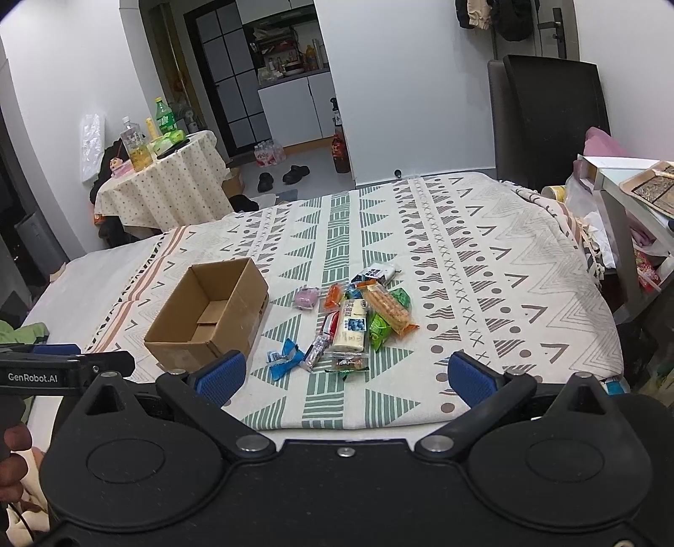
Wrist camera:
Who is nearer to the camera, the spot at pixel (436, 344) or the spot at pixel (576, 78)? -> The spot at pixel (436, 344).
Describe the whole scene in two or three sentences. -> A black gripper with blue pads reaches toward a patterned bedspread, where an open cardboard box sits beside a pile of colorful wrapped packets. A small round table with bottles on it stands at the back left, and a dark chair and a cluttered desk are on the right. Behind the bed, a doorway leads to a kitchen area with white cabinets and shoes on the floor.
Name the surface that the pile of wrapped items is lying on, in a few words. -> A bed with a patterned cover
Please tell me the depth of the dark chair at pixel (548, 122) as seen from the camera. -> 26.1 inches.
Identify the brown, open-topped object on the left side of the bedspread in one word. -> Box
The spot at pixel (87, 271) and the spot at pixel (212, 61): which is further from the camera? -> The spot at pixel (212, 61).
